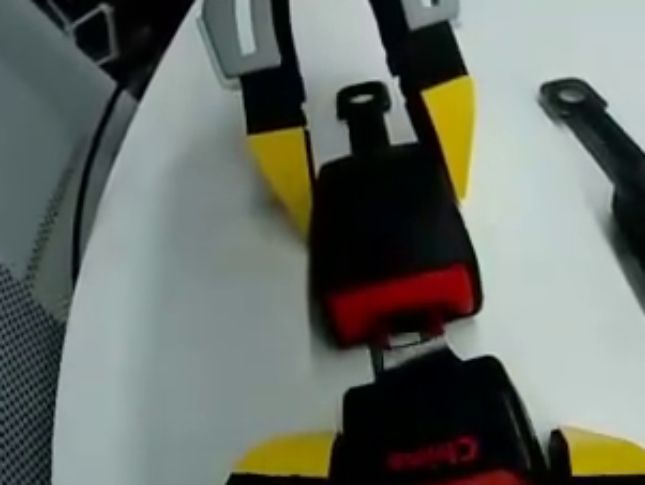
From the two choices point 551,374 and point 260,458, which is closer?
point 260,458

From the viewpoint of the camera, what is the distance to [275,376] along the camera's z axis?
155 mm

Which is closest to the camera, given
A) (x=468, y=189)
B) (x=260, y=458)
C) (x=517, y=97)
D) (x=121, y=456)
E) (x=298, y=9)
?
(x=260, y=458)

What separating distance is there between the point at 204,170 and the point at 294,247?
0.087 meters

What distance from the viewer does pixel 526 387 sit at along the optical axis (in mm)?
126

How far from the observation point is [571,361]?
0.126 m

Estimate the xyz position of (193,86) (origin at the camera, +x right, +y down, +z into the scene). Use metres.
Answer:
(-0.101, -0.113, 0.318)

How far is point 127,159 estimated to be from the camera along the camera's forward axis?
279 mm

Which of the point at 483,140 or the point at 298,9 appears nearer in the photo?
the point at 483,140

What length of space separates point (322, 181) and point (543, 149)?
10.4cm

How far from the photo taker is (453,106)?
0.528 ft

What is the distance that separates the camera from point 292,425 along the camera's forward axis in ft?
0.464

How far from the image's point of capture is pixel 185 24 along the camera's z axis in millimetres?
432

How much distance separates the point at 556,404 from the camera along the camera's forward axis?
0.119 m

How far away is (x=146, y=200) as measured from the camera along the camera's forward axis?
24.3 centimetres

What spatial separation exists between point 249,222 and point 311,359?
7.7 centimetres

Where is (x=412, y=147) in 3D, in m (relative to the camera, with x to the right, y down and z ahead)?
(0.034, -0.037, 0.169)

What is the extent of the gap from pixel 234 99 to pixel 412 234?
0.195 m

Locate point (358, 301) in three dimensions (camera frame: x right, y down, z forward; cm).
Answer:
(1.0, 1.7, 13.1)

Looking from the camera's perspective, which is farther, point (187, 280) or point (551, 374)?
point (187, 280)

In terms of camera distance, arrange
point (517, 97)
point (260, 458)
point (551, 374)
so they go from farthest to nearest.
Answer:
point (517, 97) → point (551, 374) → point (260, 458)

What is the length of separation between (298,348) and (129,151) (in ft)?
0.661
